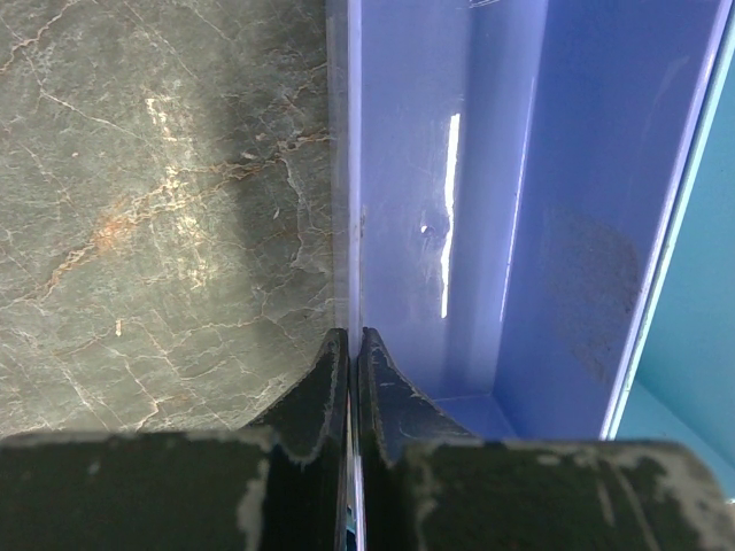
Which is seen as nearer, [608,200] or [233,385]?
[608,200]

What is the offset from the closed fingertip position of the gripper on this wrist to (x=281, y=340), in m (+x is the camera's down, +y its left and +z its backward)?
(0.006, 0.030, -0.046)

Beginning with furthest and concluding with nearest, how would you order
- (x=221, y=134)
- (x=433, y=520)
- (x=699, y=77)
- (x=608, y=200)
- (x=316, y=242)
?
(x=316, y=242) → (x=221, y=134) → (x=608, y=200) → (x=699, y=77) → (x=433, y=520)

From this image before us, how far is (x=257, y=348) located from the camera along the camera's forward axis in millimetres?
194

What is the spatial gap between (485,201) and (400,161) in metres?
0.036

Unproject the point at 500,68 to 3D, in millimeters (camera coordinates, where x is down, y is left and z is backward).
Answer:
(-67, -43, -161)

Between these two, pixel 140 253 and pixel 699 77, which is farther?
pixel 140 253

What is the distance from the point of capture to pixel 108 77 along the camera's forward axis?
143mm

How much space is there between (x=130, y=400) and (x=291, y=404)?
0.132 meters

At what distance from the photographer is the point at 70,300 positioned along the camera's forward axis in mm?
169

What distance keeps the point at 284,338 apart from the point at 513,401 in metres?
0.095

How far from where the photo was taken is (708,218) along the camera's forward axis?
17.8cm

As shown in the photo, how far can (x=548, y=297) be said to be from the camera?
16.7 cm

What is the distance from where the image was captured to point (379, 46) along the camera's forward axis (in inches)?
5.96

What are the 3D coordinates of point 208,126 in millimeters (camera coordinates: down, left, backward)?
(-47, 50, -155)

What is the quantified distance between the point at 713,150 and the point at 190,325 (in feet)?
0.642

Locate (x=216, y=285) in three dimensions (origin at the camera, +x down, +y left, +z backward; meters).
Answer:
(0.004, 0.055, -0.179)

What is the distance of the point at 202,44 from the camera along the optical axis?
14.5cm

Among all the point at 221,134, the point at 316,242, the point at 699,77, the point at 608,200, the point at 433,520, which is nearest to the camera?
the point at 433,520

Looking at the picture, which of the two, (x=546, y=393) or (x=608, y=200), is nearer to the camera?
(x=608, y=200)

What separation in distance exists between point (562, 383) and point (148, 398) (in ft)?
0.504

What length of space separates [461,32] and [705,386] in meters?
0.158

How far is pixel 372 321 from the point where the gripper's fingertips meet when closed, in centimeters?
4.6

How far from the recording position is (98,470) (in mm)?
32

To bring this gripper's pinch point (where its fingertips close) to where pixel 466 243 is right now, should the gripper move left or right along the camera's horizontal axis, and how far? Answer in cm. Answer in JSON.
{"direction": "right", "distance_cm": 4.1}

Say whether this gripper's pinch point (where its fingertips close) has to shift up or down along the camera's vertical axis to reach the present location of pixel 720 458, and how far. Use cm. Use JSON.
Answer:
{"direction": "down", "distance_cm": 5.0}

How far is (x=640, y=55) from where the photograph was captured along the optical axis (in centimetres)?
11.8
